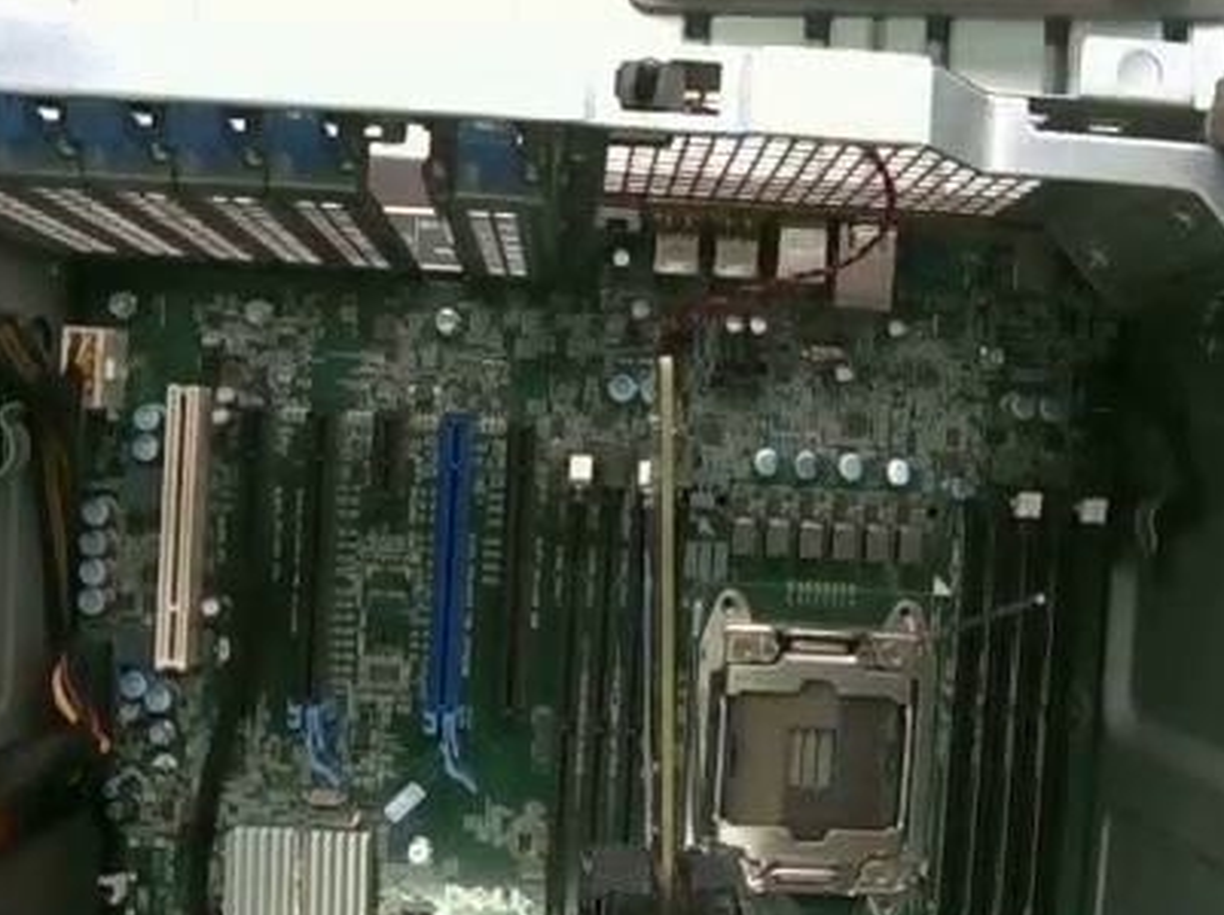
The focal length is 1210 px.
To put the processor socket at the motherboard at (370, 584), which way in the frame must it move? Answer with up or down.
up

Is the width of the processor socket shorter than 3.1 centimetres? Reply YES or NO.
NO

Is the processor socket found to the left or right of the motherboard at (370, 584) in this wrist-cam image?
right

